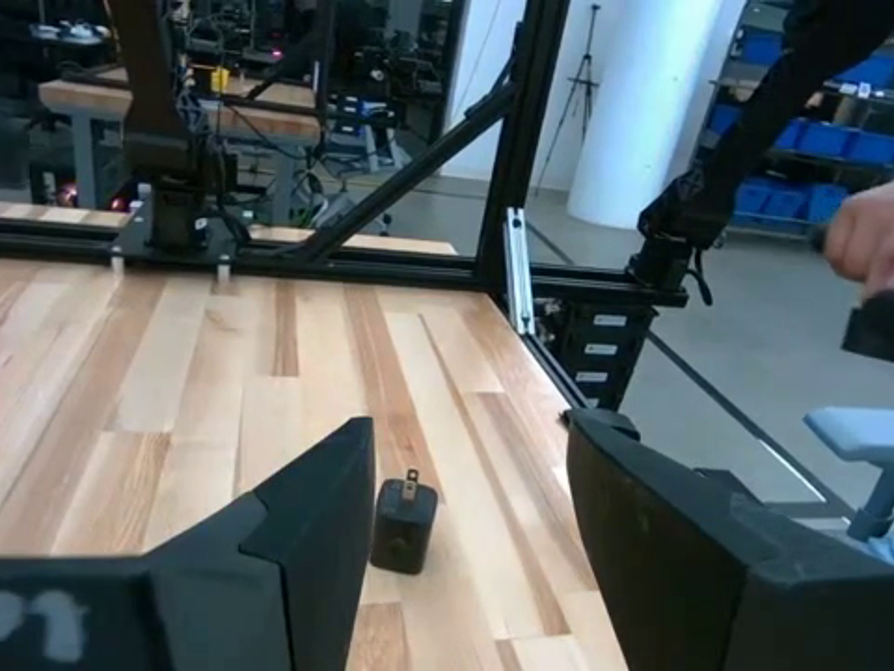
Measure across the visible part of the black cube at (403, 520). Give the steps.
Actual span ≈ 5.7 cm
Edge pixels: (392, 571), (415, 467)
Apparent span = sqrt((415 - 392)^2 + (571 - 467)^2) = 107 px
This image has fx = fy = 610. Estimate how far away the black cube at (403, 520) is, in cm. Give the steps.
Distance from the camera = focal length * actual span / apparent span = 610 * 5.7 / 107 = 32.5 cm
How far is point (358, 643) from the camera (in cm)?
29.0
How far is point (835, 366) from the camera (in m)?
2.90
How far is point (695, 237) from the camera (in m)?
0.74
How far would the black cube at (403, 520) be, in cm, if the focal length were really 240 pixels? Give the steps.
Distance from the camera = focal length * actual span / apparent span = 240 * 5.7 / 107 = 12.8 cm
